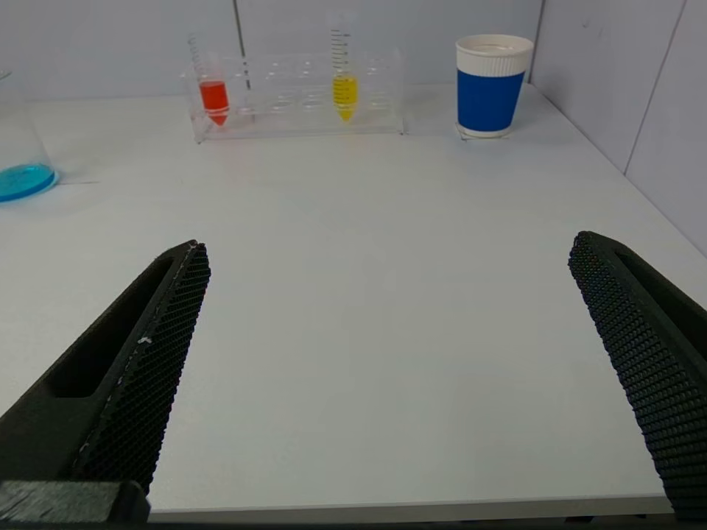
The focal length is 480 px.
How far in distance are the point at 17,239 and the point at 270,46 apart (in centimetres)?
41.0

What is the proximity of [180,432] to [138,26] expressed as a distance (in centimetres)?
59.1

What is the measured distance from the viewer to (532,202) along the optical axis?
0.42 metres

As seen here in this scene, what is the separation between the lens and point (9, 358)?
0.951 ft

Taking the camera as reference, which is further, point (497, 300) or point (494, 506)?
point (497, 300)

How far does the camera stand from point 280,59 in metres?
0.66

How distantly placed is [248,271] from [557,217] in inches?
9.94

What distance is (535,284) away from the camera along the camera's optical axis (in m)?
0.33

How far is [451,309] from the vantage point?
0.31 m

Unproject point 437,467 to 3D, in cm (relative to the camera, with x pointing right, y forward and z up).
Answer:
(3.9, 22.4, -9.5)

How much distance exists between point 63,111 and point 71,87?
0.05m

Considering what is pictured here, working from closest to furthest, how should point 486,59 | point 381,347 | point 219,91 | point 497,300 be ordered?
1. point 381,347
2. point 497,300
3. point 486,59
4. point 219,91

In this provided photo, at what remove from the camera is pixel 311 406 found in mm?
255

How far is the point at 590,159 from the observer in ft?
1.57

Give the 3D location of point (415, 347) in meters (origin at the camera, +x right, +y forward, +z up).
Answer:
(0.037, 0.286, -0.050)

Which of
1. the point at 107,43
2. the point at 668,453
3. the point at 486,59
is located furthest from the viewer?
the point at 107,43

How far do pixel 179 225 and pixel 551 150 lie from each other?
37.5 cm

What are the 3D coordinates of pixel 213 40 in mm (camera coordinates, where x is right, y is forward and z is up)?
(-188, 645, 301)

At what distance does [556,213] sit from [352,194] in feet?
0.57

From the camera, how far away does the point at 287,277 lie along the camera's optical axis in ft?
1.13

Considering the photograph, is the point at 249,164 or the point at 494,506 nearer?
the point at 494,506

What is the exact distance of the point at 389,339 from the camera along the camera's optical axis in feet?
0.96

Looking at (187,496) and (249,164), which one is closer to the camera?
(187,496)
